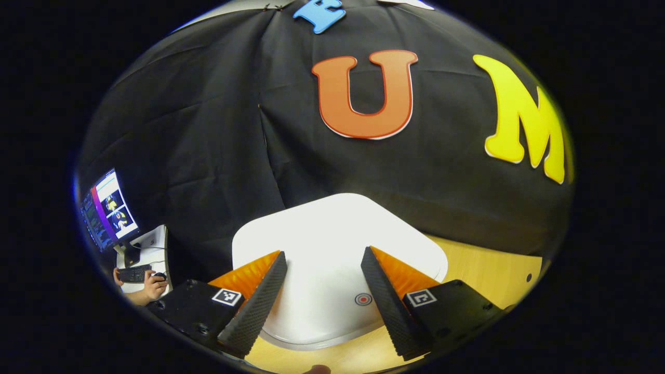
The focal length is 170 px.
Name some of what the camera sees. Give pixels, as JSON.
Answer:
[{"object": "monitor", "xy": [106, 208]}]

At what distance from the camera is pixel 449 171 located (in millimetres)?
317

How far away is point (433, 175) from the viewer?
0.349 meters

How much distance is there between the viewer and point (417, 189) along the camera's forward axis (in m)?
0.392

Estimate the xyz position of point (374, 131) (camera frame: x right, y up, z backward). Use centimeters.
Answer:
(11.1, 17.4, -39.4)

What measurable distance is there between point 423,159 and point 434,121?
0.355ft

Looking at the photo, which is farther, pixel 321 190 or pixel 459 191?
pixel 321 190

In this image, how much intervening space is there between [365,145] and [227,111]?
0.569 meters

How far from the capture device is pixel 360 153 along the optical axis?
1.469ft

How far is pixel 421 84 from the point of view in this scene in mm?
266

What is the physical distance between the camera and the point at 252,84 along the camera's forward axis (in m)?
0.505

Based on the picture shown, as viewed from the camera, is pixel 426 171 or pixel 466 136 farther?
pixel 426 171

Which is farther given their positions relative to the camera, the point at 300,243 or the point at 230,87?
the point at 230,87

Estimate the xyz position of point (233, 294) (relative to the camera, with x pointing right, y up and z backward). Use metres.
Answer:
(-0.053, -0.064, -0.061)

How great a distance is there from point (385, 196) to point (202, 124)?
0.762 meters

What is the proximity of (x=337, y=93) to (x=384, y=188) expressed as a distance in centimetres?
34.3

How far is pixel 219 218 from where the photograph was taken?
0.658 m

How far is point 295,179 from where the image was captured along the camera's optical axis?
681mm
